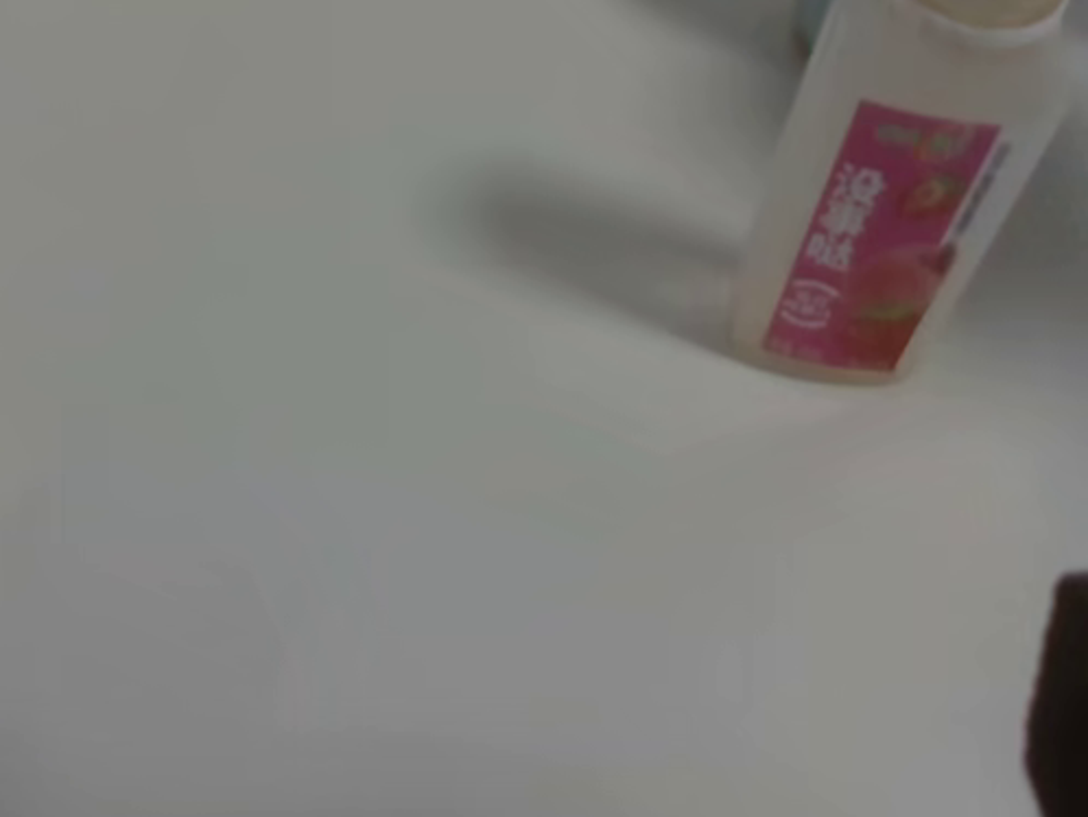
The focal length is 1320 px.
The estimated width of the pink-red label is 3.8 cm.
The range from the camera to the pink-red label is 34.8 cm.
